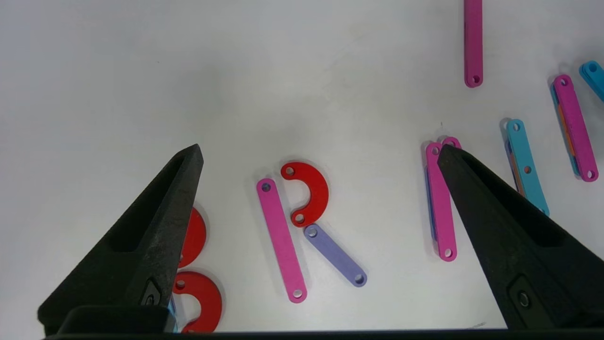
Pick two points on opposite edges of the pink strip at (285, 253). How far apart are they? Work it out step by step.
Physical size ≈ 13.1 cm
Opposite edges: (263, 179), (299, 301)
Apparent size = √((299 − 263)² + (301 − 179)²) = 127 px
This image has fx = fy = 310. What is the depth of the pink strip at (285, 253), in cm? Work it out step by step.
Depth = focal length × physical size ÷ apparent size = 310 × 13.1 ÷ 127 = 32.0 cm
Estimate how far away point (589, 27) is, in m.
0.370
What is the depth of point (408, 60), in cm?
34.5
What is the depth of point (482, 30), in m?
0.349
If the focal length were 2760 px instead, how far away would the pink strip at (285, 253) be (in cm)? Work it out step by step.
Depth = focal length × physical size ÷ apparent size = 2760 × 13.1 ÷ 127 = 284.7 cm
